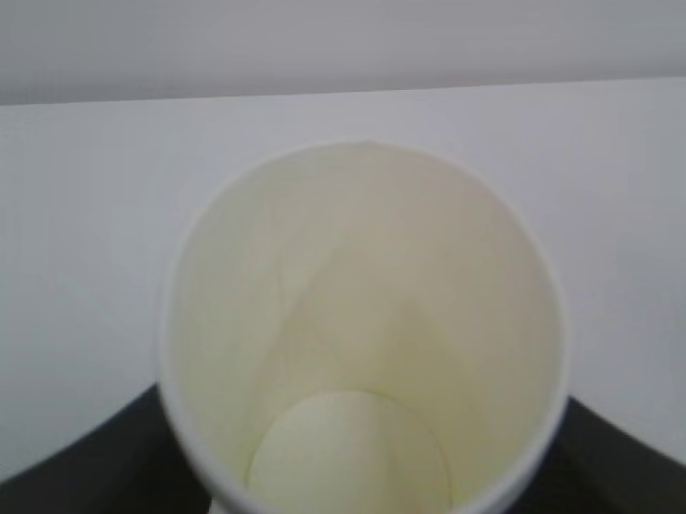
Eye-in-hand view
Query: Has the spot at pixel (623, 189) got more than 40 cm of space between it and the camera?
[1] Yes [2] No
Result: 2
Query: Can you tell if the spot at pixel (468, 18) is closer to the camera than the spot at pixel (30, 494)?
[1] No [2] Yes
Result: 1
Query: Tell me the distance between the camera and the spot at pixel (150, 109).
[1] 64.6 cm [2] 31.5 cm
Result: 2
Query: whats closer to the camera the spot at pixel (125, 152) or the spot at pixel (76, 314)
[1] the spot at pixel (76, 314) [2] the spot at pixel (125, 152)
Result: 1
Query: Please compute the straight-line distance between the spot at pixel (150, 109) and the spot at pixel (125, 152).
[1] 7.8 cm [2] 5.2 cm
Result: 2
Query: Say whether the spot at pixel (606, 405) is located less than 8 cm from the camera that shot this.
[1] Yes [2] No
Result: 2
